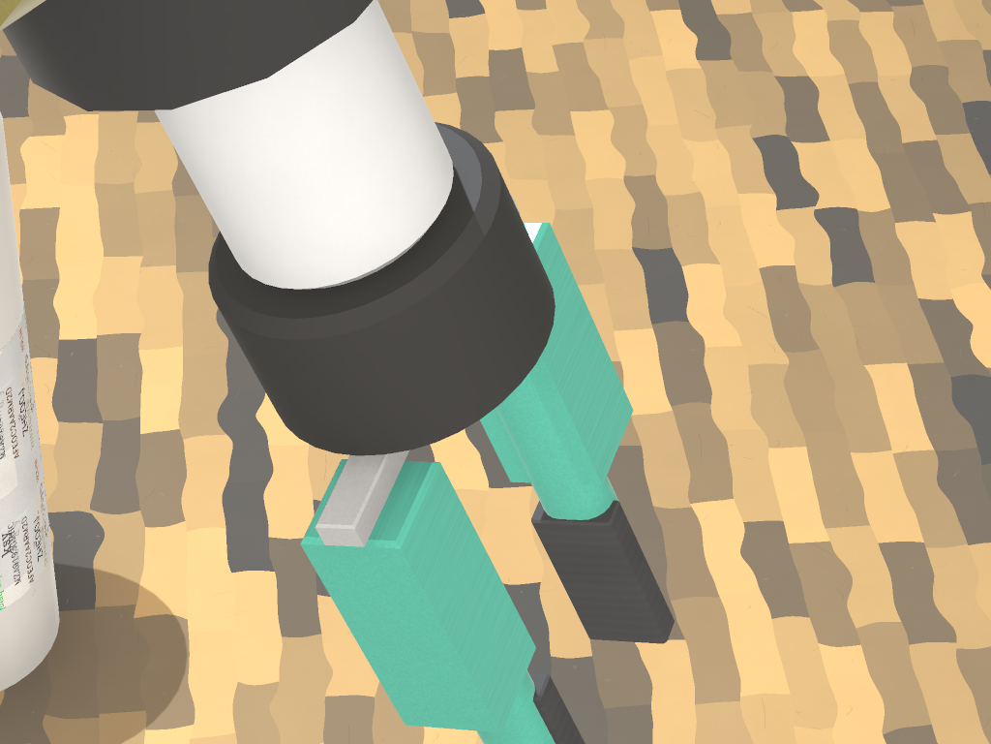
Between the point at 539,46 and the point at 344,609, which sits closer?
the point at 344,609

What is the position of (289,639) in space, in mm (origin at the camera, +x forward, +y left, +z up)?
(1163, 80, -105)

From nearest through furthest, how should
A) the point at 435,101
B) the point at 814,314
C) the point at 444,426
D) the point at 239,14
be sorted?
1. the point at 239,14
2. the point at 444,426
3. the point at 814,314
4. the point at 435,101

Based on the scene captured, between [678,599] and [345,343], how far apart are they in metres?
0.669

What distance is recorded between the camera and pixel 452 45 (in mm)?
1500

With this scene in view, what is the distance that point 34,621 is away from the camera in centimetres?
113.7

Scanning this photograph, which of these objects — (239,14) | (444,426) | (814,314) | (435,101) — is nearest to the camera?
(239,14)

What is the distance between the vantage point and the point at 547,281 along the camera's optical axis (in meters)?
0.560

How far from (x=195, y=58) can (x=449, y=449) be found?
2.572 feet

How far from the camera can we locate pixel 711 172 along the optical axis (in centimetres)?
141.4

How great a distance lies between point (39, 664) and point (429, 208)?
659 mm

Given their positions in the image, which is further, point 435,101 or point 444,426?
point 435,101

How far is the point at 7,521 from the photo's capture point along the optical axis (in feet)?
3.598

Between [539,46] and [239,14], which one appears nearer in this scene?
[239,14]

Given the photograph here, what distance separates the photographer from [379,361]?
532 mm

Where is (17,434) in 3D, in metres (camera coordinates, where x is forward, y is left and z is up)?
(1.083, 0.174, -0.023)

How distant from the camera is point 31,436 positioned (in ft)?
3.599

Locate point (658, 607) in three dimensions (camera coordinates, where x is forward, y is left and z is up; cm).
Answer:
(64.6, -3.5, -5.1)

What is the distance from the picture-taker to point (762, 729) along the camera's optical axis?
1.127m

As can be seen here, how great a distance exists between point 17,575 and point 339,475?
57.7cm

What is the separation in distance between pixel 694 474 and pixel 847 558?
7.9cm

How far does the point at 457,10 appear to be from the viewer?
1.526 metres
